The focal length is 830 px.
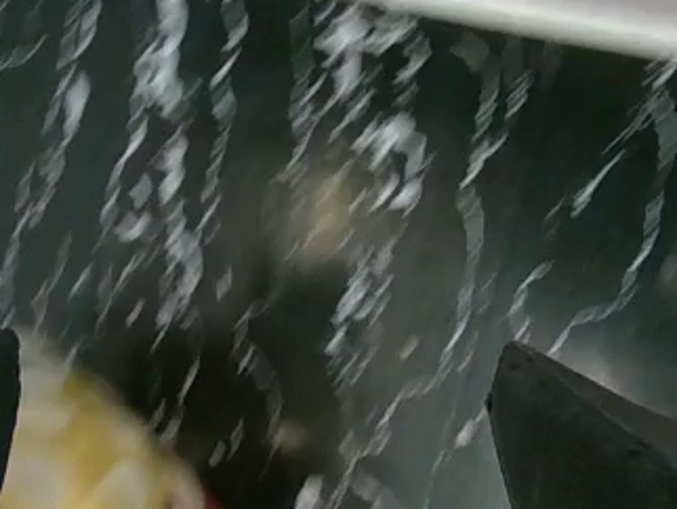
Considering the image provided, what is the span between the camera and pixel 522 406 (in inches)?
5.25

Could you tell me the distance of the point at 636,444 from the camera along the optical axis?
0.320 feet

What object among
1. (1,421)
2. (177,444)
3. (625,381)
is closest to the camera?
(1,421)

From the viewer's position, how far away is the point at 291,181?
415 millimetres

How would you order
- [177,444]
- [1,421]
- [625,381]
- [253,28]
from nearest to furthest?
[1,421] → [625,381] → [253,28] → [177,444]

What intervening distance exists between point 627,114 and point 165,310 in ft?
0.825

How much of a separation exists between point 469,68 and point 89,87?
8.18 inches

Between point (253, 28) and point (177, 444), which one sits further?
point (177, 444)

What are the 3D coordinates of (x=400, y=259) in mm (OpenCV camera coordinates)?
(29, 3, 403)

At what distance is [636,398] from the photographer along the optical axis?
378 mm

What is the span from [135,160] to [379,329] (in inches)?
6.33

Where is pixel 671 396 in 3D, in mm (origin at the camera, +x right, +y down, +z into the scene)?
(144, 62, 373)

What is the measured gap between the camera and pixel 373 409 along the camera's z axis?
417 millimetres

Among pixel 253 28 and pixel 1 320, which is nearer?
pixel 253 28

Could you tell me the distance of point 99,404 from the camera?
1.392 feet

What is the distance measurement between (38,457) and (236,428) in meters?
0.107

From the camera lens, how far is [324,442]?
42.8 centimetres

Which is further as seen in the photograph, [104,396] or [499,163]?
[104,396]

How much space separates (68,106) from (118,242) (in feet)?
0.271

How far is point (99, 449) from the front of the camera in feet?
1.284

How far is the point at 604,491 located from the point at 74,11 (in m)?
0.417

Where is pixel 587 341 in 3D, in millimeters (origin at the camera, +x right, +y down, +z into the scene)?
(110, 39, 381)

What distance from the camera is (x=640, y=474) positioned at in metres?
0.094
